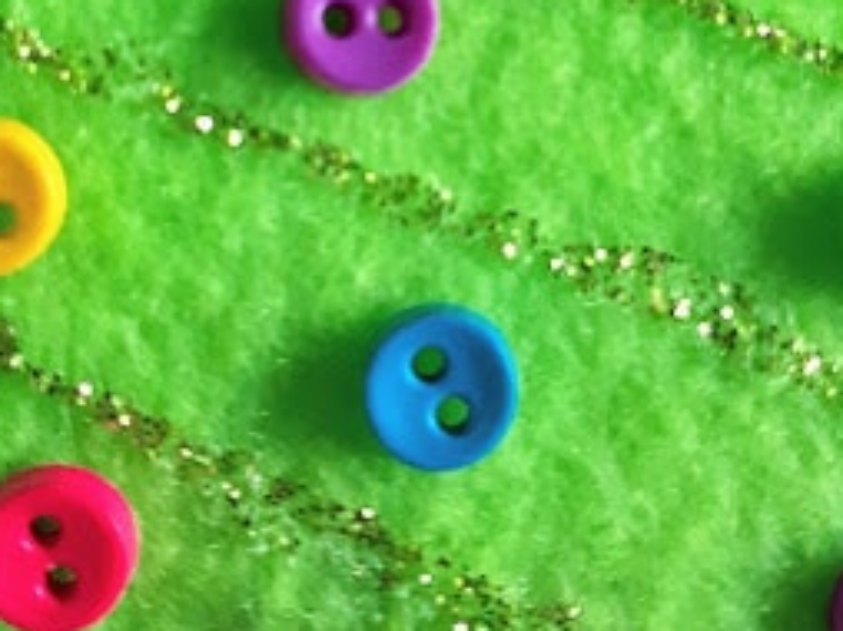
the gold glitter glue line at pixel 575,267 camera depth - 0.19 metres
the pink button at pixel 54,549 z distance from camera - 0.19 metres
range to the blue button at pixel 443,390 - 0.19 metres
Euclidean distance the spot at 300,34 to the gold glitter glue line at pixel 575,267 - 0.02 metres
